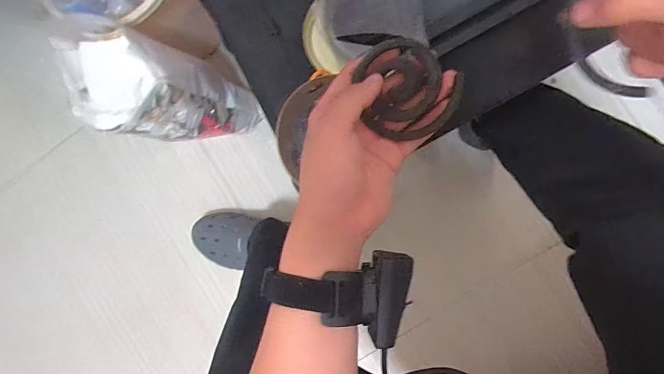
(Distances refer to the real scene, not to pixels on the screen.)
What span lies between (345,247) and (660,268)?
1.209 ft

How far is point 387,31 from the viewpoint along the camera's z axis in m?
0.450

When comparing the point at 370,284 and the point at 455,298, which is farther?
the point at 455,298

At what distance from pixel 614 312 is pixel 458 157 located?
421mm

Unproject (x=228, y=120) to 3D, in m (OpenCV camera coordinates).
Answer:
(-0.199, -0.129, 0.702)

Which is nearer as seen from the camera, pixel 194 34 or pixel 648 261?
pixel 648 261

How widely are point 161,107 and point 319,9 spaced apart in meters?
0.266

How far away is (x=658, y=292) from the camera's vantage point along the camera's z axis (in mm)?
379

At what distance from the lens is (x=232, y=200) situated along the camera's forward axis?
2.675 ft

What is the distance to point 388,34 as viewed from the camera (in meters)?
0.450

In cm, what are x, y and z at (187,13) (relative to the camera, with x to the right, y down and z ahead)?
(-23.4, -28.2, 59.0)

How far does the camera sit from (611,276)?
406 mm

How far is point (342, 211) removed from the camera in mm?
262

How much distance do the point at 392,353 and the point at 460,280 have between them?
0.197m

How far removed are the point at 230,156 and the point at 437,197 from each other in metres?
0.462

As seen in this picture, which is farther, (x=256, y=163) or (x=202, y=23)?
(x=256, y=163)

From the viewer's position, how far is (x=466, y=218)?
752 mm

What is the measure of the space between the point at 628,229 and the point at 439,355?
411mm

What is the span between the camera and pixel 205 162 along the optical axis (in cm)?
81.6

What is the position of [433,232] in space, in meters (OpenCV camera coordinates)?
(0.215, 0.095, 0.753)

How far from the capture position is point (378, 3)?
45.1cm

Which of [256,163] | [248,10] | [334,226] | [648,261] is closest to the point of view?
[334,226]

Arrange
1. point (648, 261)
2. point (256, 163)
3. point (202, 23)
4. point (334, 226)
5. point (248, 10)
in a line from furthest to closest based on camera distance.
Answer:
1. point (256, 163)
2. point (202, 23)
3. point (248, 10)
4. point (648, 261)
5. point (334, 226)
